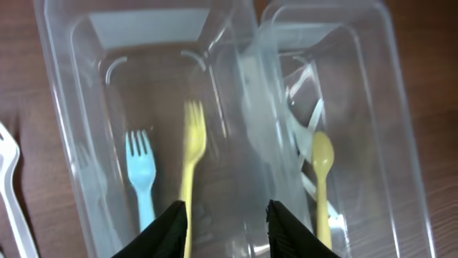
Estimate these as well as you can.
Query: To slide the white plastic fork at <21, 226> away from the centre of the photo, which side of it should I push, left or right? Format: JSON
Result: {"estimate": "right"}
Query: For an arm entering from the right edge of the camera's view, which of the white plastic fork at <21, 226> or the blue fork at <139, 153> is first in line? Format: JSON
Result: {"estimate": "the blue fork"}
